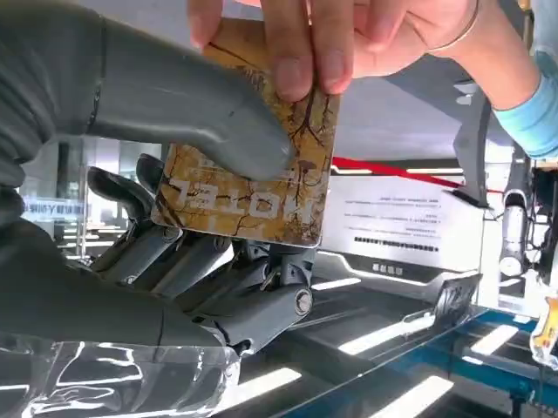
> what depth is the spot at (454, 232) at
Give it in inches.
around 275.9 inches
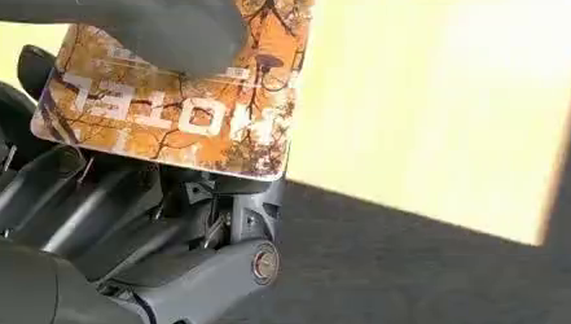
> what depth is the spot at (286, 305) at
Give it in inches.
around 52.5 inches
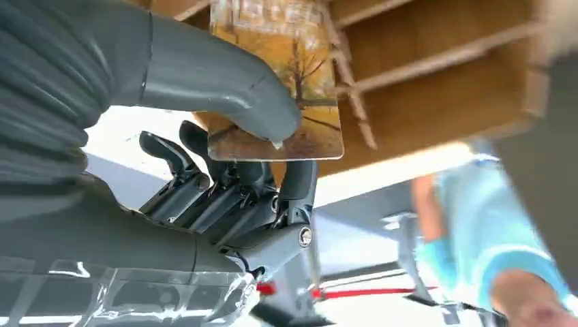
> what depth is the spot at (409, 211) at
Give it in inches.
around 138.3 inches
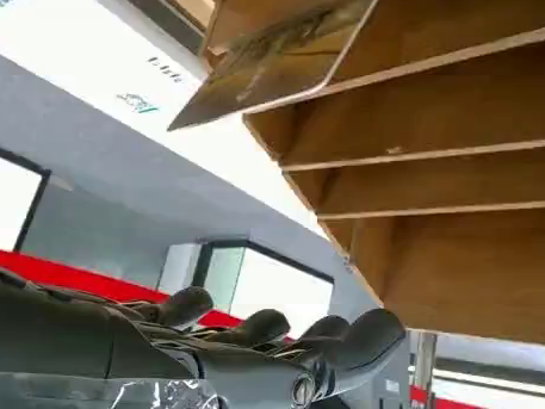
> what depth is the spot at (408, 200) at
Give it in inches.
around 6.9 inches
